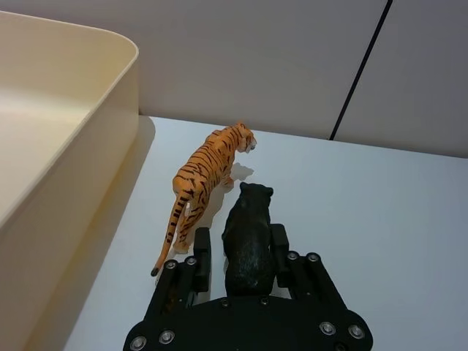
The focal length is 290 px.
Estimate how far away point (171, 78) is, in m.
0.278
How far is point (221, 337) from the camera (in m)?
0.100
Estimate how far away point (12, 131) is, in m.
0.247
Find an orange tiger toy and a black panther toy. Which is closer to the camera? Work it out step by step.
Orange tiger toy: pixel (201, 171), depth ≈ 17.6 cm
Black panther toy: pixel (248, 231), depth ≈ 15.5 cm
Depths: 15.5 < 17.6
Closer to the camera: black panther toy
